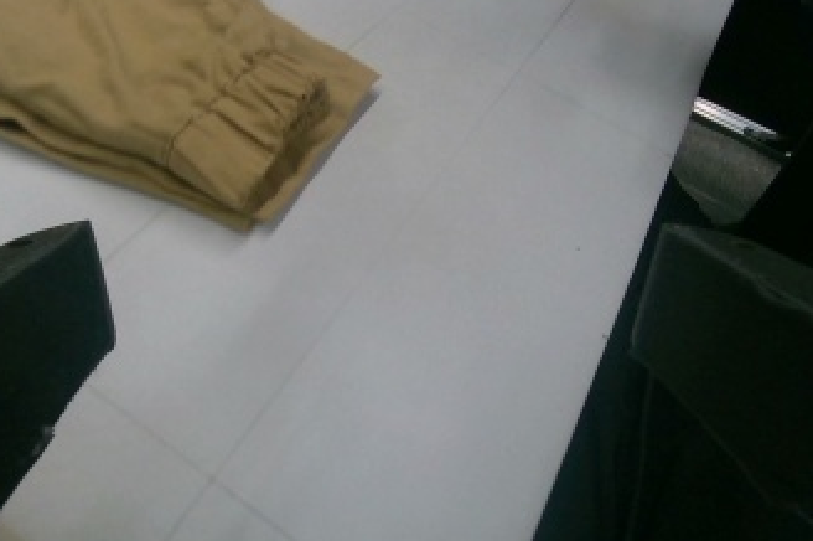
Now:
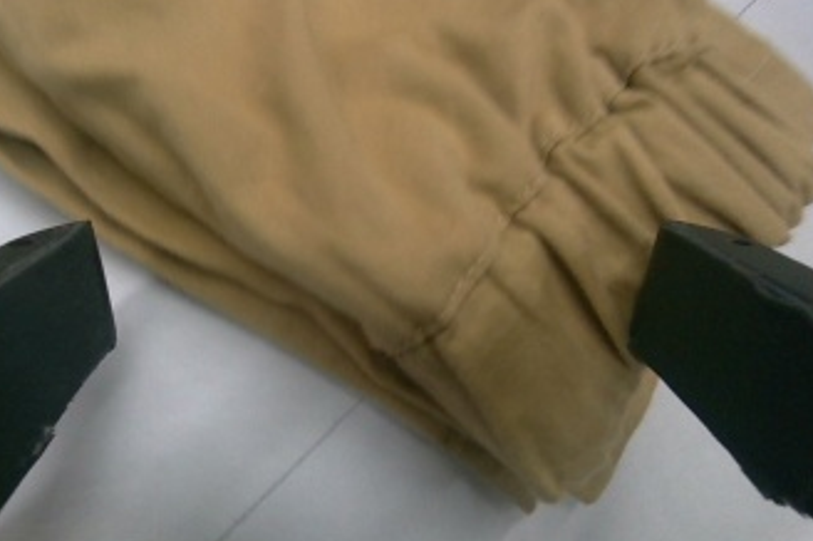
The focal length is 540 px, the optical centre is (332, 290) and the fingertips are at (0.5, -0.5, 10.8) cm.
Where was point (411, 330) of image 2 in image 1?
[163, 144]
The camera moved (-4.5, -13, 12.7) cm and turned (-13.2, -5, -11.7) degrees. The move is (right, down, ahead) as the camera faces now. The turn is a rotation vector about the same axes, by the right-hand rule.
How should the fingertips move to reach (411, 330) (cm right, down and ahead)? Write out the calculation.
Same point in image 1: (163, 144)
Lens distortion: small
Corrected for the turn = (163, 144) rotated by (13.2, 5, 11.7) degrees = (248, -26)
Parallax in y = -26 - 330 = -356 px
Pixels from centre = -26 - 290 = -316 px
Depth = (focal length × move down - pixels from centre × move ahead) / parallax = (540 × (-13) - (-316) × 12.7) / (-356) = (-7020 - (-4013.2)) / (-356) = -3006.8 / (-356) = 8.4 cm
Right of the camera = (x - centre x) × depth / focal length = (411 - 332) × 8.4 / 540 = 1.2 cm
Down from the camera = (y - centre y) × depth / focal length = (330 - 290) × 8.4 / 540 = 0.6 cm
Offset = (right, down, depth) - fingertips = (1.2, 0.6, 8.4) - (0.5, -0.5, 10.8) = (0.7, 1.1, -2.4) cm
Would closing now pinch that exact spot? maybe
